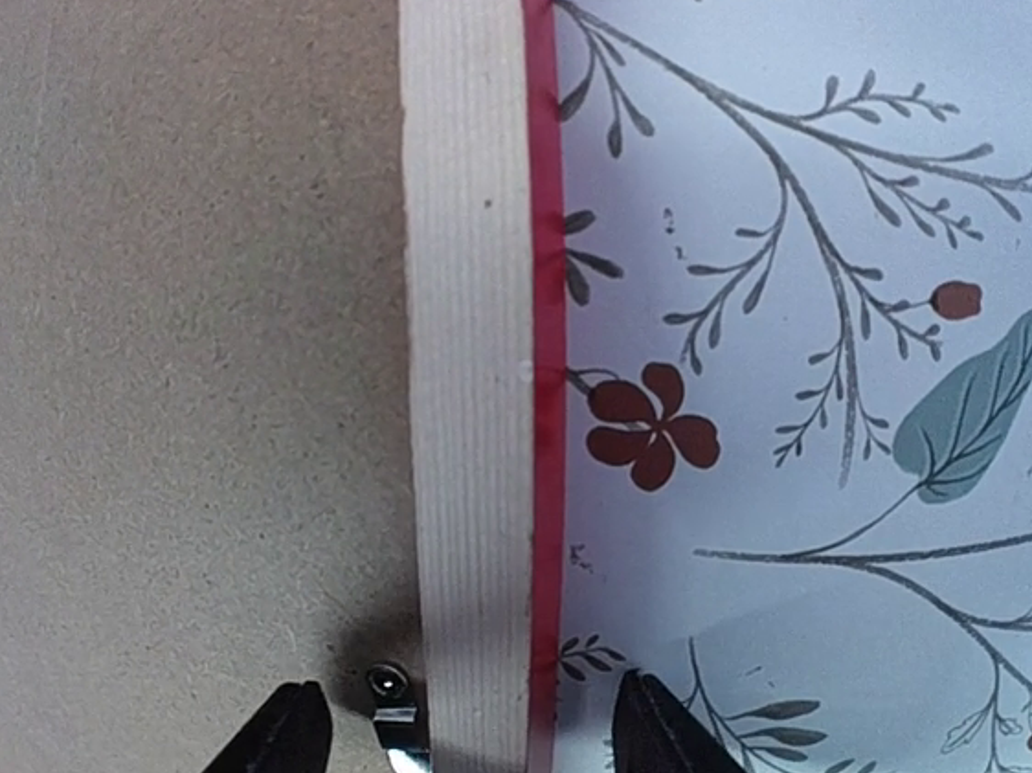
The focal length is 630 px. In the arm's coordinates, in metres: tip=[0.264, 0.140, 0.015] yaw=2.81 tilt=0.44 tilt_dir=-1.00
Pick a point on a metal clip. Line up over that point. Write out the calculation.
Metal clip: at (401, 729)
Spot straight below the gripper: (466, 711)
Error right in the image ≈ -0.014 m
Error up in the image ≈ -0.010 m
Image right, in the arm's axes = (cos(yaw), sin(yaw)) = (cos(2.81), sin(2.81)) = (-0.946, 0.326)
Image up, in the arm's axes = (-sin(yaw), cos(yaw)) = (-0.326, -0.946)
Move = error right × image right + error up × image up = -0.014 × (-0.946, 0.326) + (-0.010) × (-0.326, -0.946) = (0.017, 0.005) m
Goal = tip + move = (0.264, 0.140) + (0.017, 0.005) = (0.281, 0.145) m
Distance to move = √(0.017² + 0.005²) = 0.018 m
Lined up to begin with (within 0.02 m)? 0.018 < 0.02, so yes
